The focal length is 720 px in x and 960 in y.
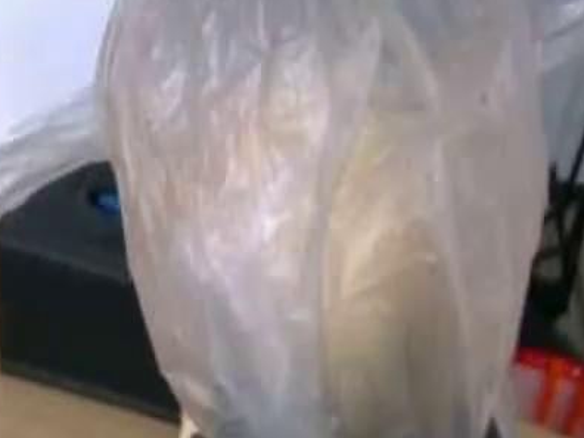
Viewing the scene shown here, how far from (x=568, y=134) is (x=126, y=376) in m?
2.55

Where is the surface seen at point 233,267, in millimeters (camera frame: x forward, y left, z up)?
(97, 8, -5)

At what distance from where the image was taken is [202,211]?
9.9cm

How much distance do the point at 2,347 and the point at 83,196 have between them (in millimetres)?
99

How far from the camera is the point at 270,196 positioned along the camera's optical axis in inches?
3.80

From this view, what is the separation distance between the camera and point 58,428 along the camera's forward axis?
0.49m

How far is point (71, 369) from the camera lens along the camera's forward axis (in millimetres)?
499

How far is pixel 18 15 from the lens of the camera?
590 mm

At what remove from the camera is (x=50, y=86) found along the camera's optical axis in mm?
606

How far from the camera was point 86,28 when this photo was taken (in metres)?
0.58

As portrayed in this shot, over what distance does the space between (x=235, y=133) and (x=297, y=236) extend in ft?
0.05

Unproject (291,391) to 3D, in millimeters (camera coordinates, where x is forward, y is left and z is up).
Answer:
(95, 0, -17)

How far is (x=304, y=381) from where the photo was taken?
95mm

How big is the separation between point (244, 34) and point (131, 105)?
18 millimetres

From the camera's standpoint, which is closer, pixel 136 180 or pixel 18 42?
pixel 136 180

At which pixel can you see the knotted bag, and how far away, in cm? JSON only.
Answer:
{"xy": [322, 208], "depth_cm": 9.6}
